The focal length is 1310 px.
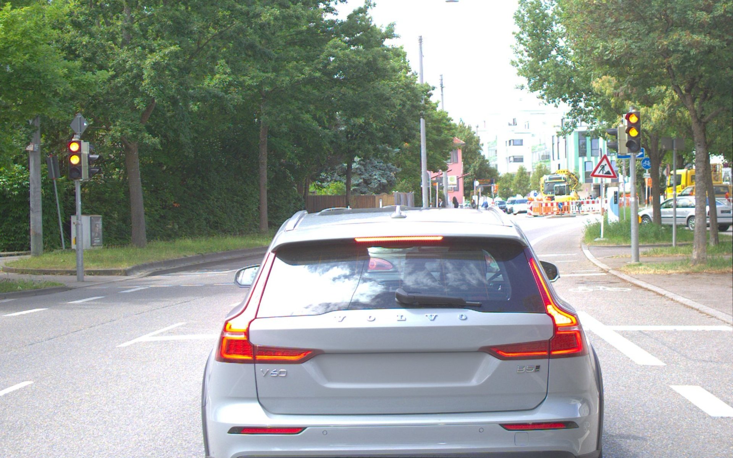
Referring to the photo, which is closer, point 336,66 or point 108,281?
point 108,281

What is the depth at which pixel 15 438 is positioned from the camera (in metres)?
8.97

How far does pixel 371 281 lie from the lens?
6.43 metres

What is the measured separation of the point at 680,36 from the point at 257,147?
36.0m

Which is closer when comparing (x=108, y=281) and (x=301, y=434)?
(x=301, y=434)

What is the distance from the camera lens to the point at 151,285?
1108 inches

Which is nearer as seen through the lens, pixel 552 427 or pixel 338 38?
pixel 552 427

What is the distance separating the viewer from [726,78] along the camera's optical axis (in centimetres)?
2400

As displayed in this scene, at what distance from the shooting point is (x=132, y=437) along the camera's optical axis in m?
8.76

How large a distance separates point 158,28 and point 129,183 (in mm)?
7293

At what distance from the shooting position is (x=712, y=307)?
58.2 feet

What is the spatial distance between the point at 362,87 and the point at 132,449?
42.6 meters

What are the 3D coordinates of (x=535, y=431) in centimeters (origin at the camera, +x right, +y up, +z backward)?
(70, -84, -535)

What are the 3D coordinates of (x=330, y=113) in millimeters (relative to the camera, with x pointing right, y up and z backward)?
(-1455, 4820, -57063)

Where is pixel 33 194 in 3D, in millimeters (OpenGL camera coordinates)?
(-11008, 994, -43575)

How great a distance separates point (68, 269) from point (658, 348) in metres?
21.9

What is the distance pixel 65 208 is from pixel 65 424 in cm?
3532

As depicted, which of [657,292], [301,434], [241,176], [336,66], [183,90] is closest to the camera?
[301,434]

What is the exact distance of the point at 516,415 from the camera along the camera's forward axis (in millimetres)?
5404

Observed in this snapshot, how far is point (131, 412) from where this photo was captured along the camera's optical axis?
391 inches

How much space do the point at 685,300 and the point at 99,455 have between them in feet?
40.6

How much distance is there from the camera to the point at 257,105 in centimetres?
5156

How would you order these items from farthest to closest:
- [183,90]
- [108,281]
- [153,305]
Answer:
1. [183,90]
2. [108,281]
3. [153,305]
